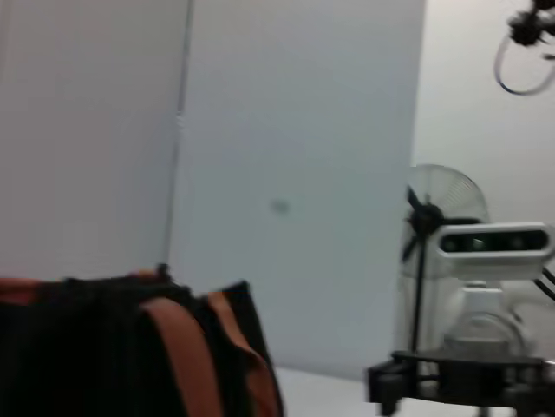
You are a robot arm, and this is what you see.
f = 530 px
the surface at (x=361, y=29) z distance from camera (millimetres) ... 832
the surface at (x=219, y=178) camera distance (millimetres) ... 907
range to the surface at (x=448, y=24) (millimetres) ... 2099
